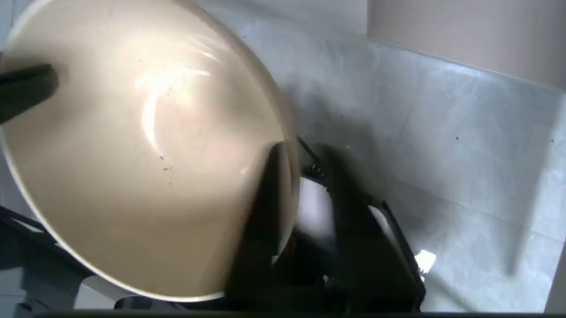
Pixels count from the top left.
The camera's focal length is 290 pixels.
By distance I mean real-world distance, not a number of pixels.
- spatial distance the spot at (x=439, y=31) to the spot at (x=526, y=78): 15 centimetres
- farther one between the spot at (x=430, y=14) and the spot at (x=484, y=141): The spot at (x=484, y=141)
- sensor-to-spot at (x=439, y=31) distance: 49 centimetres
